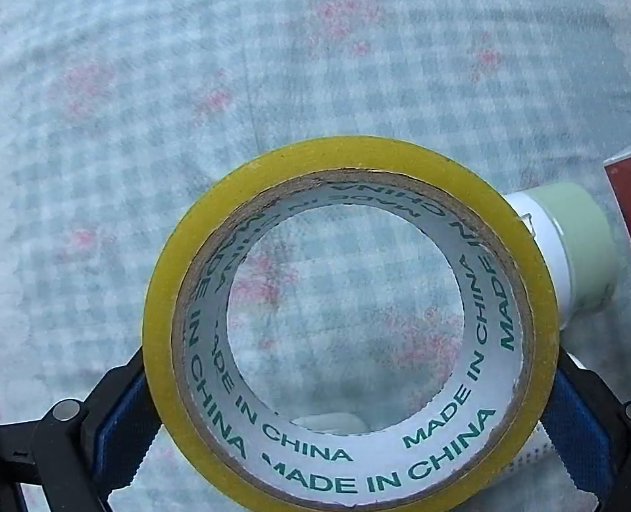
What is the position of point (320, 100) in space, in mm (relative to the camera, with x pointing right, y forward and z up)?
(2, 202, 81)

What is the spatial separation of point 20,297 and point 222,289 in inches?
6.99

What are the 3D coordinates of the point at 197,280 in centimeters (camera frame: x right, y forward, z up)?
(-2.5, 8.4, -0.6)

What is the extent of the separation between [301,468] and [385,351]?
10.6 centimetres

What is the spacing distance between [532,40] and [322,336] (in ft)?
0.719

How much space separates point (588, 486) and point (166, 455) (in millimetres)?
197

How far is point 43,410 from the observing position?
191mm

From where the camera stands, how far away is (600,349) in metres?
0.192

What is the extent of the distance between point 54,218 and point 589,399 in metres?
0.253

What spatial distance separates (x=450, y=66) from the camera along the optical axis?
203mm

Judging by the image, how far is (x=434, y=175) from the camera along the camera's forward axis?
0.080 meters

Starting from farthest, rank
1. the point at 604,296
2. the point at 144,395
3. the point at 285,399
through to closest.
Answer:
the point at 285,399, the point at 604,296, the point at 144,395

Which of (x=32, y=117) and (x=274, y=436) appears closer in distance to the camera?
(x=274, y=436)

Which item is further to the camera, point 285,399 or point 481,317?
point 285,399

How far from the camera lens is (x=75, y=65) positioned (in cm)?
20.7

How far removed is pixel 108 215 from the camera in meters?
0.199

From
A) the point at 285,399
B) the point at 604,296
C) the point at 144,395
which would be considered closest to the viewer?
the point at 144,395

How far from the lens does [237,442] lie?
9.2 centimetres

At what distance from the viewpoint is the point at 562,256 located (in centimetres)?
13.6

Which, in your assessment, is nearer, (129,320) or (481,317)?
(481,317)

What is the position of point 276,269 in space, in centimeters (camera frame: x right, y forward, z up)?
(-1.9, 19.7, -0.6)

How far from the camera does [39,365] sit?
0.193 metres

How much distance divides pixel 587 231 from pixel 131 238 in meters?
0.215
